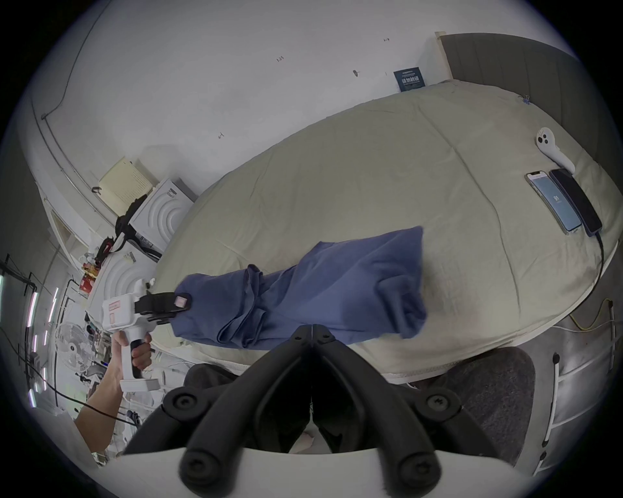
| the spot at pixel (339, 205) camera distance | 36.4 centimetres |
| the spot at pixel (213, 102) depth value | 87.0 centimetres |
| line length the spot at pixel (339, 205) to the spot at pixel (213, 102) | 126.1 centimetres |
| the spot at pixel (174, 209) depth estimate | 121.8 centimetres |
| the spot at pixel (432, 259) camera depth | 21.6 centimetres |
